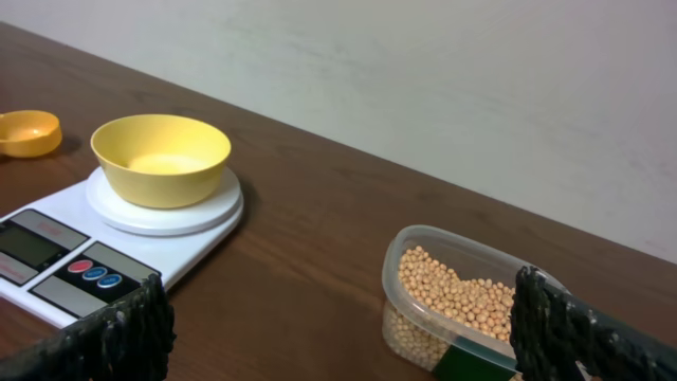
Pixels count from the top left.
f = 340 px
Depth to the point at column 76, row 270, please. Use millimeters. Digits only.
259

The pale yellow bowl at column 160, row 159: less than 200 mm from camera?
No

Depth of the white scale at column 63, row 254 from the viewer? Use millimeters. Digits only.
267

Tell me how far into the scene the point at column 166, row 43 sits, measured from the camera. Use millimeters. Digits only.
651

At what distance from the camera does the point at column 478, row 235 appear? Use millimeters. Digits only.
457

Quick one: depth of the point at column 298, row 283? Use millimeters. Digits only.
323

What is the distance between the camera and the point at column 531, row 182? Use millimeters. Digits only.
549

What depth does the camera see the point at column 501, row 176 at? Use millimeters. Digits only.
560

